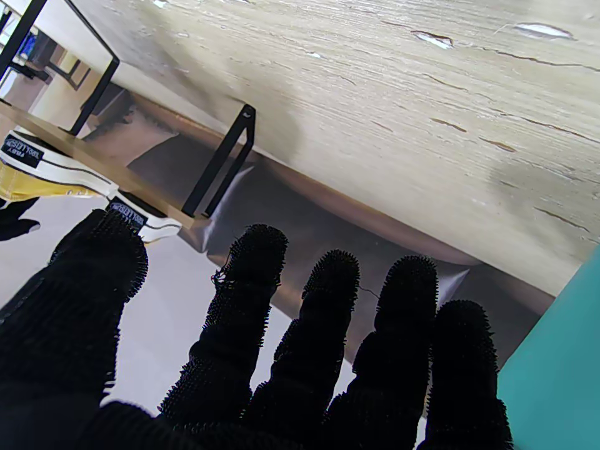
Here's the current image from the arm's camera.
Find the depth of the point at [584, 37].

Approximately 5.1 in.

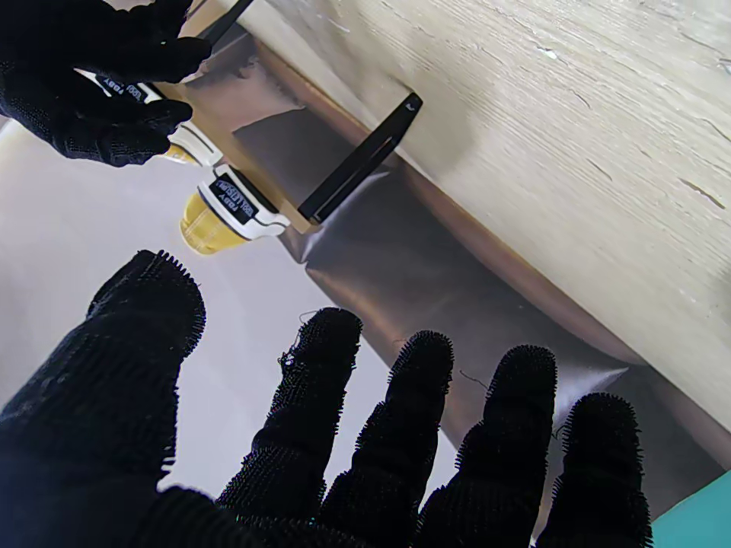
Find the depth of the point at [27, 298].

Approximately 27.1 in.

